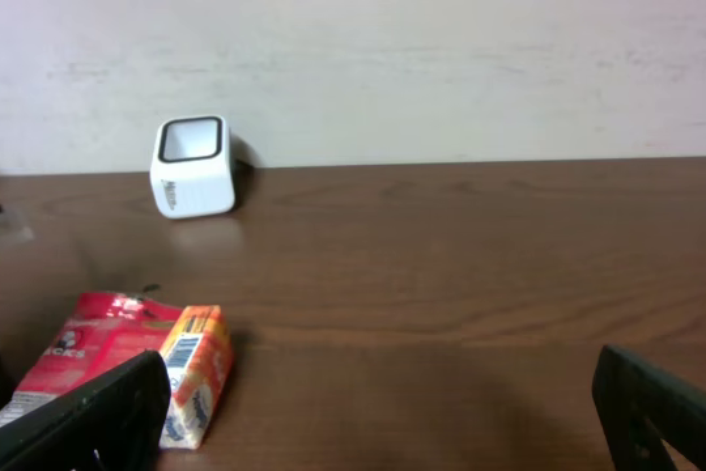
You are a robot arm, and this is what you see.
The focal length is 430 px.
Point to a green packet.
The camera can't see the green packet from here.
Point to a packet, then give the depth in metres.
[84, 347], 0.282 metres
